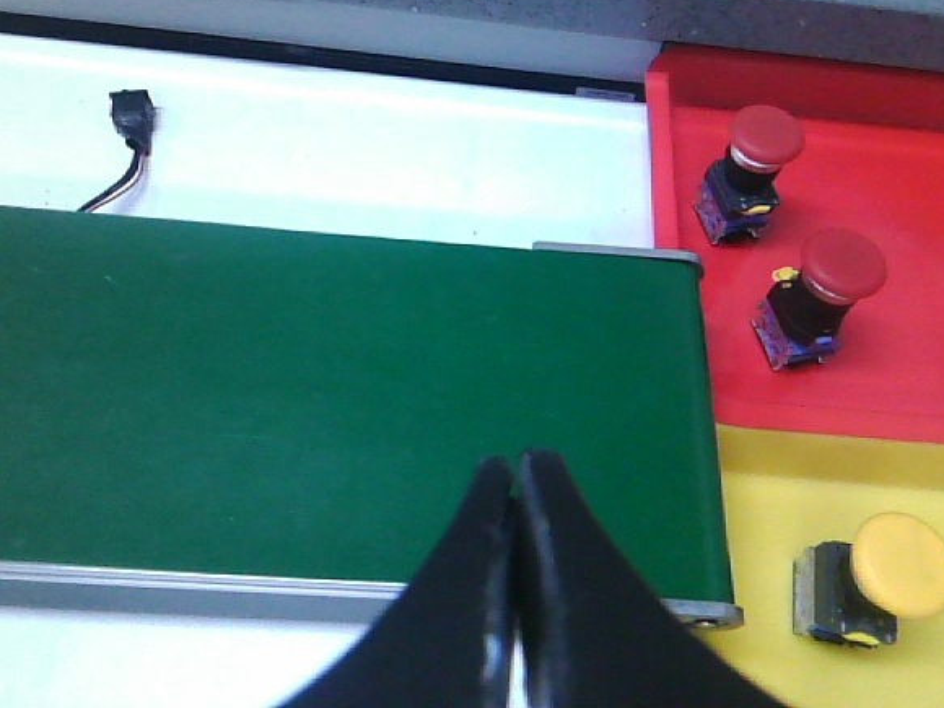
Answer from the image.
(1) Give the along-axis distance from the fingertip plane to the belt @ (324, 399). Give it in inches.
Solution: About 7.1 in.
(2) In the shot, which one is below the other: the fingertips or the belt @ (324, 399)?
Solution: The fingertips.
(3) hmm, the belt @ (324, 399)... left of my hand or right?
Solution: Left.
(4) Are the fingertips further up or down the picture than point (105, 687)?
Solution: Up.
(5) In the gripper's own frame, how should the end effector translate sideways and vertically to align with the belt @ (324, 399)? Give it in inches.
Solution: Left 3.1 in / down 3.0 in.
